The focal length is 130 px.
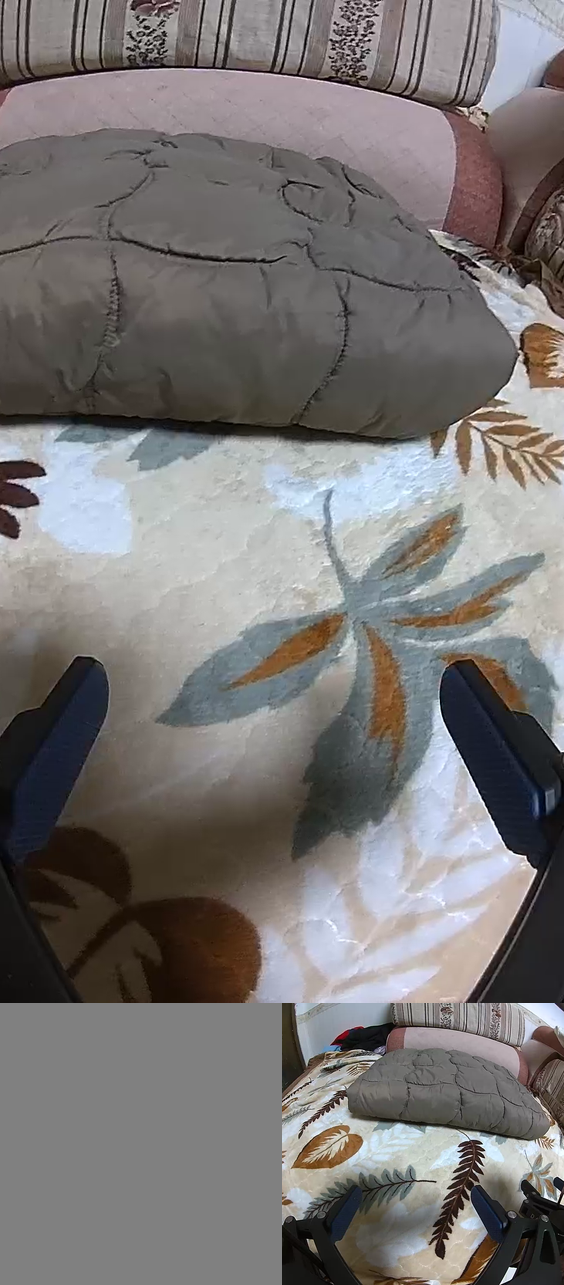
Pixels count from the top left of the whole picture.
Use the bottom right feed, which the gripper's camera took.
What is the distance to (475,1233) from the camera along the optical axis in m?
0.156

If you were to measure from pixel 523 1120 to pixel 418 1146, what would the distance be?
0.818ft

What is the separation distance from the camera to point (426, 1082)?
0.231 meters

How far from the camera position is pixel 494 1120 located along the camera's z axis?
0.812 feet

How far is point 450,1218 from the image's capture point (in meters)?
0.170

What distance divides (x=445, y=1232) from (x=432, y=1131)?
0.646ft

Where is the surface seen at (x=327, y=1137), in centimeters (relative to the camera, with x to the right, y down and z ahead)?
(-21.0, -1.7, 24.1)

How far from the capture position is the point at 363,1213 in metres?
0.162

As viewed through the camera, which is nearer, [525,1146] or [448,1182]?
[448,1182]

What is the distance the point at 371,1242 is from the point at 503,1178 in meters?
0.250

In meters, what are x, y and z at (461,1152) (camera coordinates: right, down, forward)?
(0.073, 0.017, 0.249)

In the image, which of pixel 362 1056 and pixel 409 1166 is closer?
pixel 409 1166

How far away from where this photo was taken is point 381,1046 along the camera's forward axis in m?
0.569

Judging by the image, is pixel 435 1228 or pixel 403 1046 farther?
pixel 403 1046

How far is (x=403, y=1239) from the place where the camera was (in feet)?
0.486

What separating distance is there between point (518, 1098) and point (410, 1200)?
0.331 meters

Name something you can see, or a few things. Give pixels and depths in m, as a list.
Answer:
- quilted grey-brown garment (439,1089): 0.229 m
- leaf-print blanket (396,1155): 0.233 m

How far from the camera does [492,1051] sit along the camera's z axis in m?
0.495
